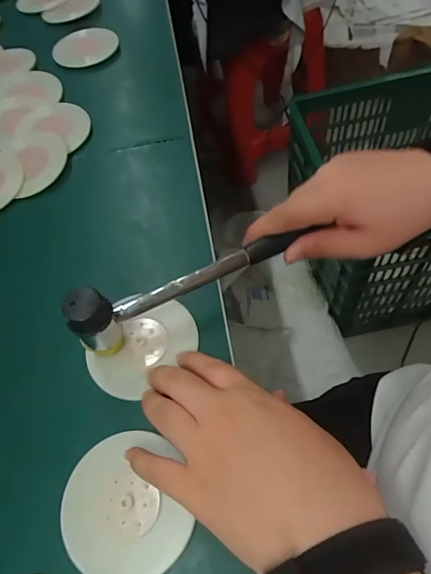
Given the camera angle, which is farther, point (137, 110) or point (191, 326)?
point (137, 110)

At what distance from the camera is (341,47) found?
1368 mm

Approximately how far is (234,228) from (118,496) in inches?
35.44

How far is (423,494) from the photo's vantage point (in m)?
0.241

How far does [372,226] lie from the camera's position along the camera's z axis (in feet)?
0.957

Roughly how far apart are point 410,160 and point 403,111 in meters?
0.910

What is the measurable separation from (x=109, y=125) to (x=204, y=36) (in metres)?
0.628

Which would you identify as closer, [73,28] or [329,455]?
[329,455]

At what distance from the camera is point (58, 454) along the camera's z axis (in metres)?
0.307

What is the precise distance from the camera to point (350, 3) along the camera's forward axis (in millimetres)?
1444

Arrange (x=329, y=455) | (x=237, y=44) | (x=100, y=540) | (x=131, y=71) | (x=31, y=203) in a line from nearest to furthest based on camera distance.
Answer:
(x=329, y=455) → (x=100, y=540) → (x=31, y=203) → (x=131, y=71) → (x=237, y=44)

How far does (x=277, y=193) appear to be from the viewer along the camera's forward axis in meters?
1.429

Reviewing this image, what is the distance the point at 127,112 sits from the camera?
0.487 m

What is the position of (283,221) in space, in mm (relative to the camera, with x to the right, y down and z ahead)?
(50, -48, 303)

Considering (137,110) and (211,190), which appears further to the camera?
(211,190)

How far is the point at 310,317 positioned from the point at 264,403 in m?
0.763

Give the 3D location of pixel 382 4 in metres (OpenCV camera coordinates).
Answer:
(0.573, -0.972, 1.421)

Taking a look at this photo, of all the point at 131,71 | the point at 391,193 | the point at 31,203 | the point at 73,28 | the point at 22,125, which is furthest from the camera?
the point at 73,28

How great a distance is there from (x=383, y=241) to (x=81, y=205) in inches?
11.44

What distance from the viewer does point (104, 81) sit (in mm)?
526

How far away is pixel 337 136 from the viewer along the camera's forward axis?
3.555ft

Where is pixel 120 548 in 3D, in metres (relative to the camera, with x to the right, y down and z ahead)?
(-0.058, 0.159, 0.252)

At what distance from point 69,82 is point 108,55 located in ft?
0.237
